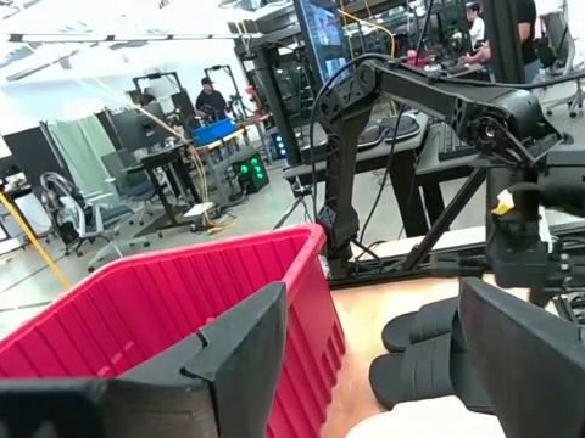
Query: For the next grasp on the black slide at (x=423, y=372), shift left or shift right?
Result: right
Query: How should the TCP move vertically in its camera image, up or down, to point straight at the black slide at (x=423, y=372)?
Result: down
Query: Distance the end effector must still advance to draw even with the black slide at (x=423, y=372)? In m, please. Number only.
Result: 0.278
